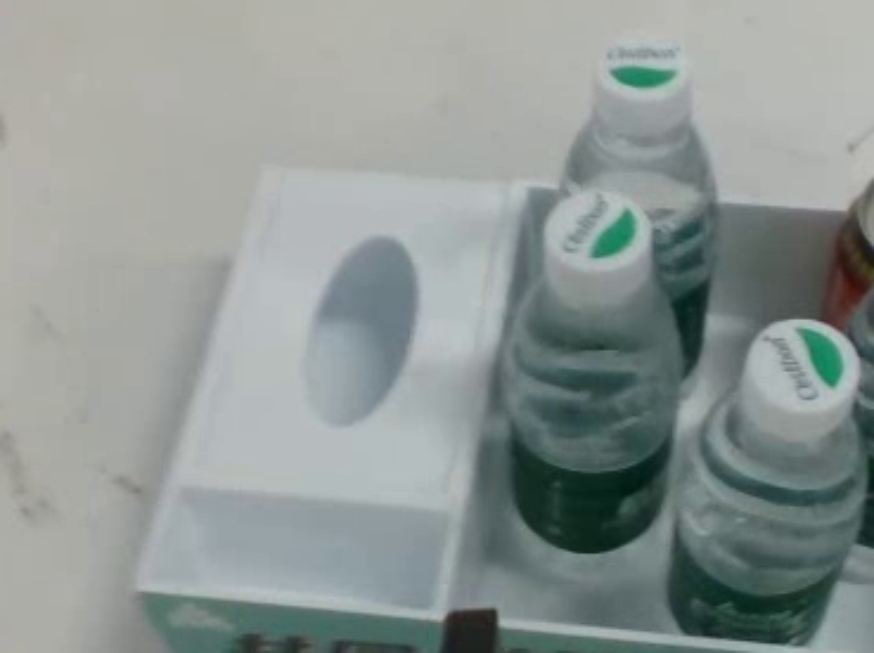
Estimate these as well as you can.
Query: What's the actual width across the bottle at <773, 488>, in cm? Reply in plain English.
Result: Side to side, the width of the bottle at <773, 488> is about 5.3 centimeters.
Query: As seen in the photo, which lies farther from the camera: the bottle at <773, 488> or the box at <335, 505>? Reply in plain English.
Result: Between the bottle at <773, 488> and the box at <335, 505>, the one lying at greater depth is the box.
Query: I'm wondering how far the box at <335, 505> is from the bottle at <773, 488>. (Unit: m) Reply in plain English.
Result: Between the bottle at <773, 488> and the box at <335, 505>, the distance is 0.164 meters.
